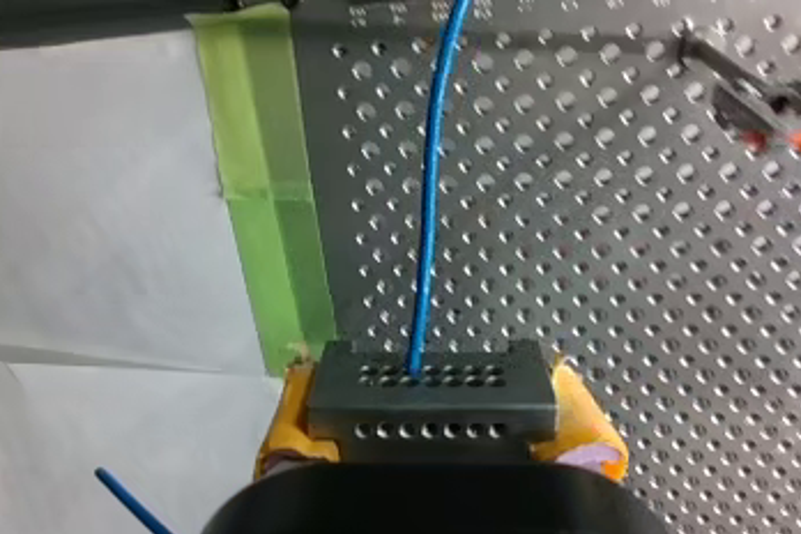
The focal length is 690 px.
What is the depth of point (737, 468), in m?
0.425
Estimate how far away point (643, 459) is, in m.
0.431
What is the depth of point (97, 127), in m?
0.382
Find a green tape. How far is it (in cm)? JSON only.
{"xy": [242, 40], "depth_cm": 34.8}
